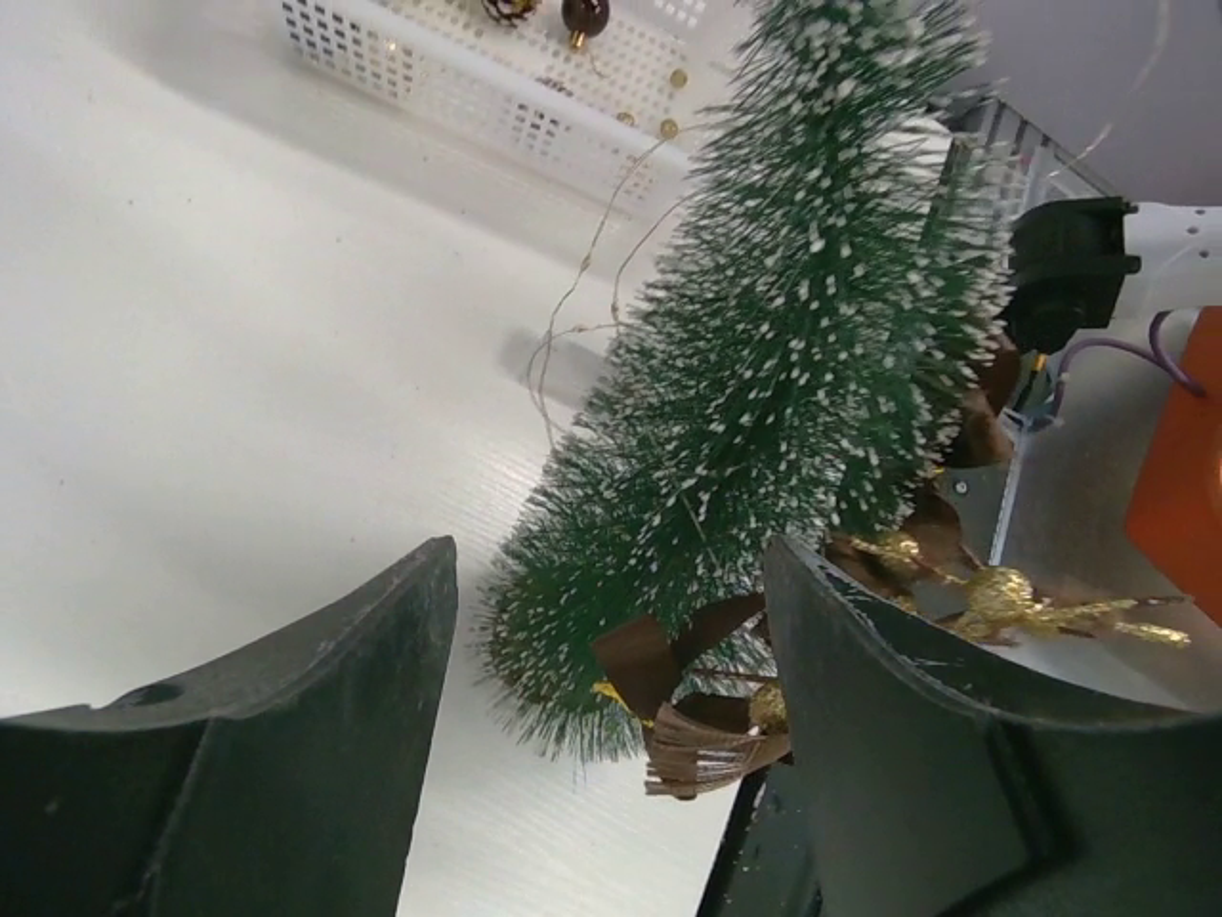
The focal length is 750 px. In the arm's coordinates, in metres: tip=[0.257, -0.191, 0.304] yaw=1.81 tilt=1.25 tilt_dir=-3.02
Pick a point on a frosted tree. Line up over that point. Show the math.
Frosted tree: pixel (791, 373)
Spot straight below the gripper: (445, 671)
Offset right in the image ≈ 0.040 m
Offset up in the image ≈ 0.042 m
Image right, in the arm's axes = (cos(yaw), sin(yaw)) = (cos(1.81), sin(1.81)) = (-0.237, 0.972)
Image up, in the arm's axes = (-sin(yaw), cos(yaw)) = (-0.972, -0.237)
Move = offset right × image right + offset up × image up = 0.040 × (-0.237, 0.972) + 0.042 × (-0.972, -0.237) = (-0.050, 0.029) m
Target = tip + move = (0.257, -0.191) + (-0.050, 0.029) = (0.207, -0.162) m
Length of the move = √((-0.050)² + 0.029²) = 0.058 m
Lined up already (within 0.02 m)? 0.058 ≥ 0.02, so no
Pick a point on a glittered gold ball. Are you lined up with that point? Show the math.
Glittered gold ball: pixel (770, 715)
Spot straight below the gripper: (445, 671)
Offset right in the image ≈ 0.058 m
Offset up in the image ≈ -0.029 m
Image right, in the arm's axes = (cos(yaw), sin(yaw)) = (cos(1.81), sin(1.81)) = (-0.237, 0.972)
Image up, in the arm's axes = (-sin(yaw), cos(yaw)) = (-0.972, -0.237)
Move = offset right × image right + offset up × image up = 0.058 × (-0.237, 0.972) + (-0.029) × (-0.972, -0.237) = (0.014, 0.063) m
Target = tip + move = (0.257, -0.191) + (0.014, 0.063) = (0.271, -0.128) m
Length of the move = √(0.014² + 0.063²) = 0.065 m
Lined up (within 0.02 m)? 0.065 ≥ 0.02, so no
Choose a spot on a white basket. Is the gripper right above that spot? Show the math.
White basket: pixel (464, 71)
Spot straight below the gripper: (445, 671)
Offset right in the image ≈ -0.023 m, after correcting for the viewing angle (in raw pixels, the point is right of the landing spot)
Offset up in the image ≈ 0.320 m
Image right, in the arm's axes = (cos(yaw), sin(yaw)) = (cos(1.81), sin(1.81)) = (-0.237, 0.972)
Image up, in the arm's axes = (-sin(yaw), cos(yaw)) = (-0.972, -0.237)
Move = offset right × image right + offset up × image up = -0.023 × (-0.237, 0.972) + 0.320 × (-0.972, -0.237) = (-0.306, -0.098) m
Target = tip + move = (0.257, -0.191) + (-0.306, -0.098) = (-0.049, -0.289) m
Length of the move = √((-0.306)² + (-0.098)²) = 0.321 m
Lined up (within 0.02 m)? 0.321 ≥ 0.02, so no
